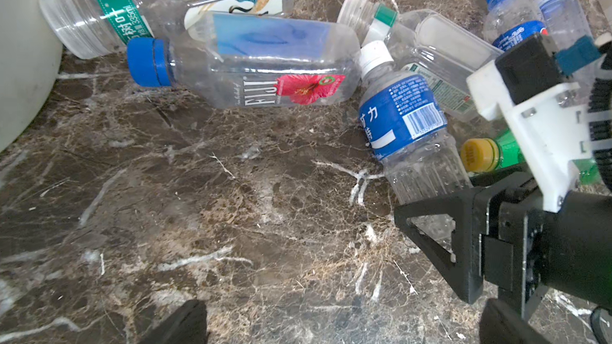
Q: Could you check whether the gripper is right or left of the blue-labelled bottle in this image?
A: left
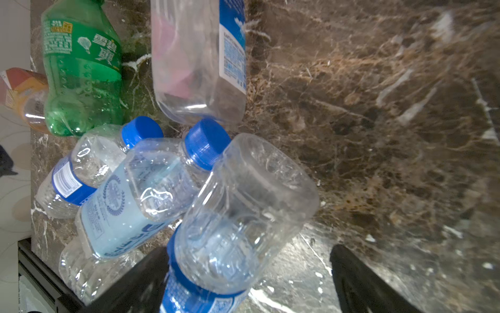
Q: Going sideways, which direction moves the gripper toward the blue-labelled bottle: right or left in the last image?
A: left
